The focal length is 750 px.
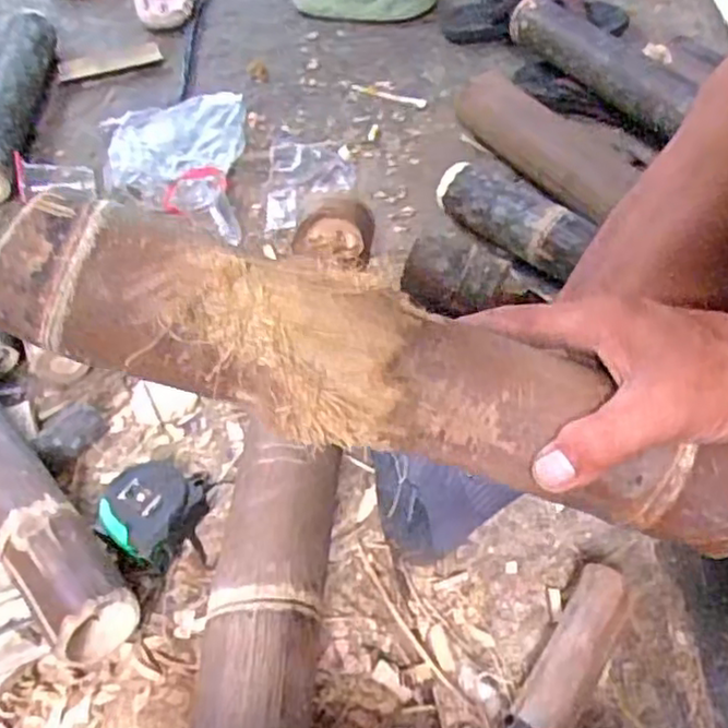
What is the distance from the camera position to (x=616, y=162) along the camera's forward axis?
902 millimetres

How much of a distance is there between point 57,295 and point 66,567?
294 mm

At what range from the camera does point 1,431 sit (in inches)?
24.14

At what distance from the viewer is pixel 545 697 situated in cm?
53.6

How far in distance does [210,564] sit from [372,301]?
1.253 feet

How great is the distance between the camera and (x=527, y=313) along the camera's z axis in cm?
35.9

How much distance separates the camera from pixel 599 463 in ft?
1.020

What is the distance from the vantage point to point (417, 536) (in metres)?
0.579

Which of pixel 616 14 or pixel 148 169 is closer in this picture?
pixel 148 169

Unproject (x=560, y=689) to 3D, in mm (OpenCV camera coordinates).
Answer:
(140, 232, 537)

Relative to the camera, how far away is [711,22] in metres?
1.050

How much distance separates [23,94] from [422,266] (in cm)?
58.1

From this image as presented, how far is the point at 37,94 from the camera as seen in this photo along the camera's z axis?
96.7cm

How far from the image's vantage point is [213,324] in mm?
305

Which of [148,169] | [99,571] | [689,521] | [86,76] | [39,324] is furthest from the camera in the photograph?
[86,76]

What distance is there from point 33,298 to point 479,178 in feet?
1.961

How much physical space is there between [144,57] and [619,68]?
0.651 meters

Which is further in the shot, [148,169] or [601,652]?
[148,169]

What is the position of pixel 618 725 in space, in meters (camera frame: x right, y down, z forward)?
(0.184, 0.261, 0.545)

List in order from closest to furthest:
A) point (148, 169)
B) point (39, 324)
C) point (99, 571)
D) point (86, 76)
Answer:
point (39, 324) < point (99, 571) < point (148, 169) < point (86, 76)

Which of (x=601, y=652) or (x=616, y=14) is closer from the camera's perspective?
(x=601, y=652)

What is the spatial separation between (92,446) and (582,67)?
0.693 m

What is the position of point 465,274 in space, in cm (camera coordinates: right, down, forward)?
(10.2, -9.0, 75.7)
